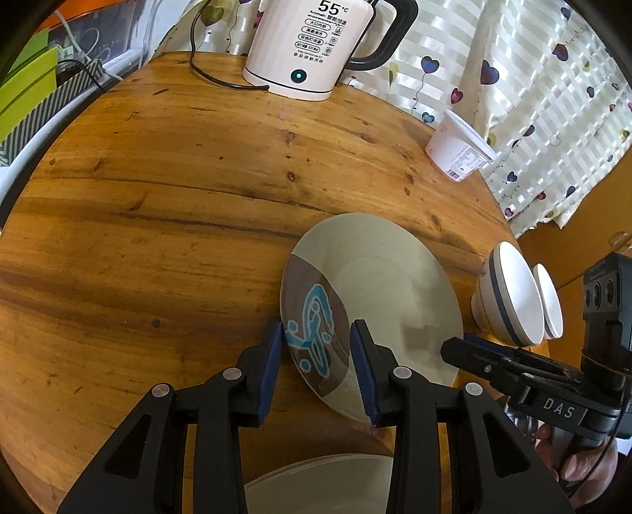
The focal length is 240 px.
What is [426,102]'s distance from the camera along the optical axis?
0.46 meters

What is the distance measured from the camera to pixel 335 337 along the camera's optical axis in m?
0.13

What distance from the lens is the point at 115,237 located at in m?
0.12

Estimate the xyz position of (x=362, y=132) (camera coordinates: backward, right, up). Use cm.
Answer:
(-29.4, 6.6, 18.2)

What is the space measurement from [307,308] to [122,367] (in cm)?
11.2

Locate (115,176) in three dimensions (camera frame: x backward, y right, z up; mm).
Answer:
(-134, -156, 70)

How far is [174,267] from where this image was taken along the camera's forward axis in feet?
0.42

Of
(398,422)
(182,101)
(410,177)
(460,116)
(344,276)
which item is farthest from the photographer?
(460,116)

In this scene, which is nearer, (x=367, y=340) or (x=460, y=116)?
(x=367, y=340)

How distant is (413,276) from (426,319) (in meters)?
0.04

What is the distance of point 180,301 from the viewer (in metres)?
0.12

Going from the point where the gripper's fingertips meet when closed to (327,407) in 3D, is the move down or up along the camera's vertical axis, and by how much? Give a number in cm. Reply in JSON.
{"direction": "down", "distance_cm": 4.9}

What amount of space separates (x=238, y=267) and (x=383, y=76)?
1.669 feet

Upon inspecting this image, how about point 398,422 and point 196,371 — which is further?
point 196,371

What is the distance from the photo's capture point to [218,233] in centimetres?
14.9

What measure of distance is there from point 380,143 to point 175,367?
13.36 inches

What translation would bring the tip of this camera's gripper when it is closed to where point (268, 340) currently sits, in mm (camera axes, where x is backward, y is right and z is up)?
(30, -20, 2)

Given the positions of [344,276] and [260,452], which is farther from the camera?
[344,276]

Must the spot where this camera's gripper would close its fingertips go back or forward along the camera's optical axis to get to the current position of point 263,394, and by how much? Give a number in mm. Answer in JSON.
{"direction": "back", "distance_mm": 59}

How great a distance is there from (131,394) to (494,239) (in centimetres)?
47.9

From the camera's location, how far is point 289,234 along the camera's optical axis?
0.17 meters

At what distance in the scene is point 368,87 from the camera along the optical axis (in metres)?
0.40

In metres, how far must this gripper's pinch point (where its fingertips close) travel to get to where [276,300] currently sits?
0.03

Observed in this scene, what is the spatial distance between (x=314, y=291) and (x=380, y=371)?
0.224 feet

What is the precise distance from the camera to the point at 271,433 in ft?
0.35

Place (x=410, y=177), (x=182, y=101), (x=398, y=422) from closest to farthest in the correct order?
(x=398, y=422), (x=182, y=101), (x=410, y=177)

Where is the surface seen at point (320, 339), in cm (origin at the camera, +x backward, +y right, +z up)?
(-12.6, 0.3, -4.0)
